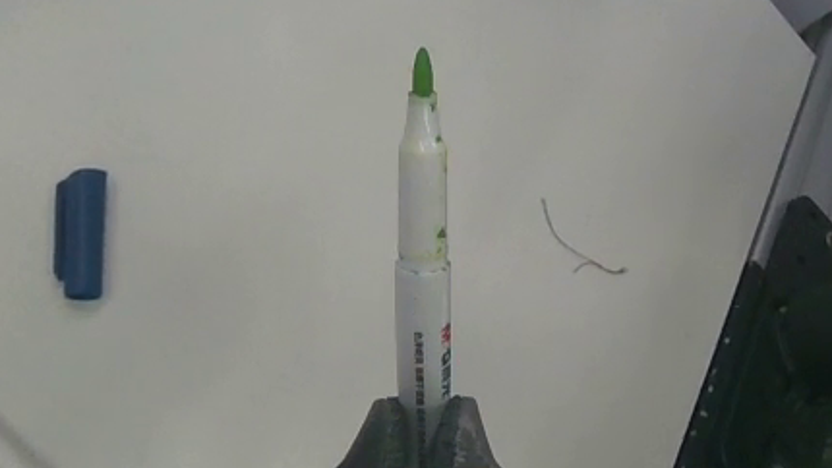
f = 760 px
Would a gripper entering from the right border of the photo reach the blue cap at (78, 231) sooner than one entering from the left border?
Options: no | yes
no
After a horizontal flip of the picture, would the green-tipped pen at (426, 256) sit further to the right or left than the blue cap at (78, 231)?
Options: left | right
left
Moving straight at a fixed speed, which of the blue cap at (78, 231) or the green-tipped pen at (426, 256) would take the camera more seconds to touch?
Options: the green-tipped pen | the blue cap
the blue cap
